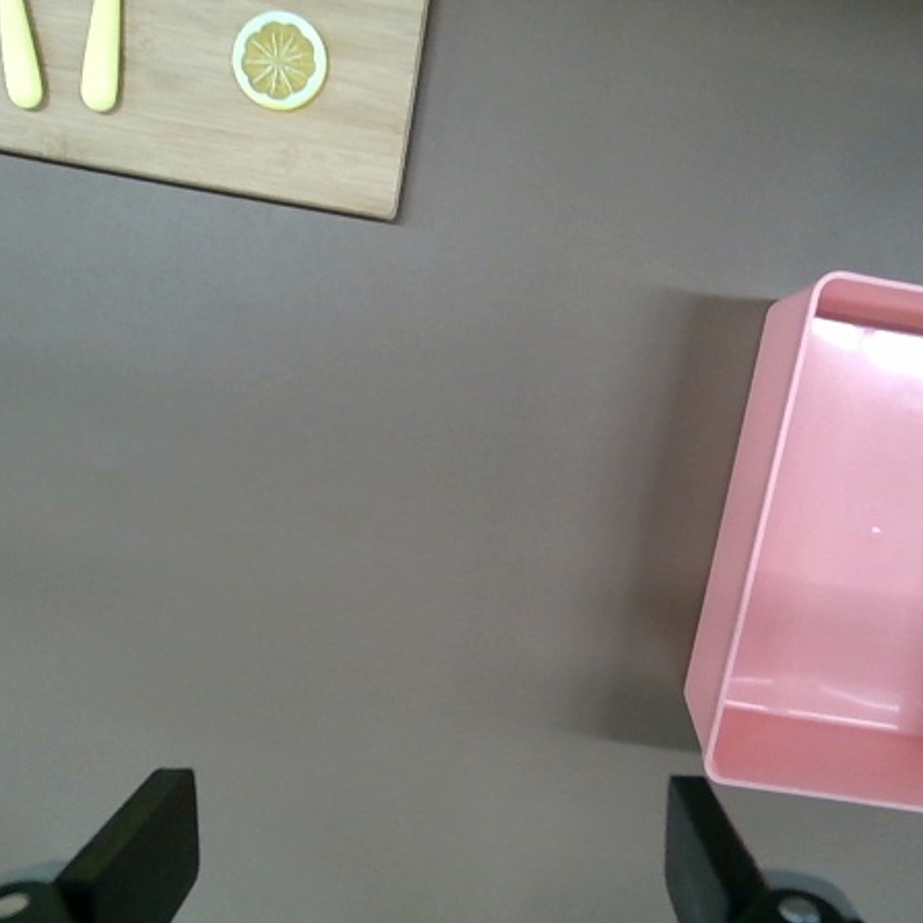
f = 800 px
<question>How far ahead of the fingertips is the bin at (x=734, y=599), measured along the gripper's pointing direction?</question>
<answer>34.5 cm</answer>
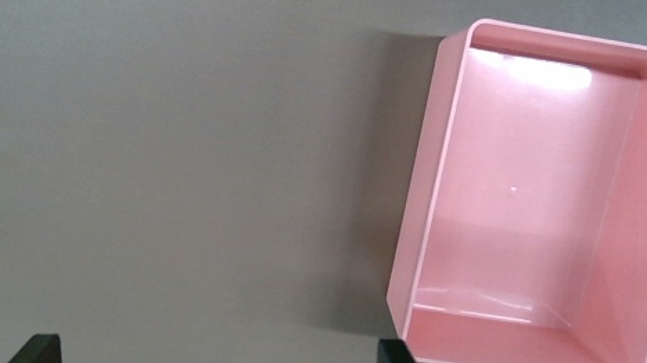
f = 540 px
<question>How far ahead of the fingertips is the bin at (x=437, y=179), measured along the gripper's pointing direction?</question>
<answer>32.0 cm</answer>
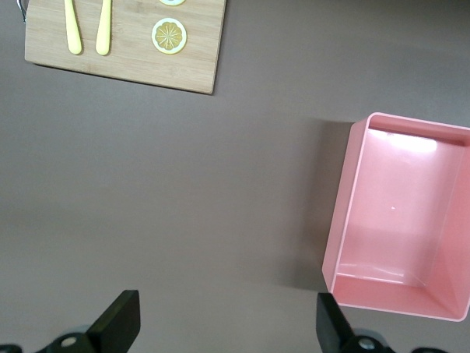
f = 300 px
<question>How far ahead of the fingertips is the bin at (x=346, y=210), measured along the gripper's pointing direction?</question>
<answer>33.2 cm</answer>
